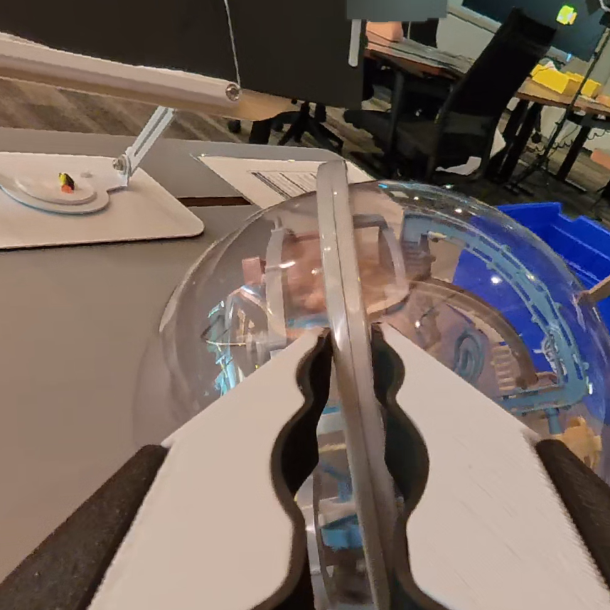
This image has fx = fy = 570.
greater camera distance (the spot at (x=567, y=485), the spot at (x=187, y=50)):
the spot at (x=187, y=50)
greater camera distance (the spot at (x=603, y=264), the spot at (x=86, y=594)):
the spot at (x=603, y=264)
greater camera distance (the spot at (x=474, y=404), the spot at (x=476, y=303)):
the spot at (x=476, y=303)
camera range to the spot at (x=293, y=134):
328.1 centimetres
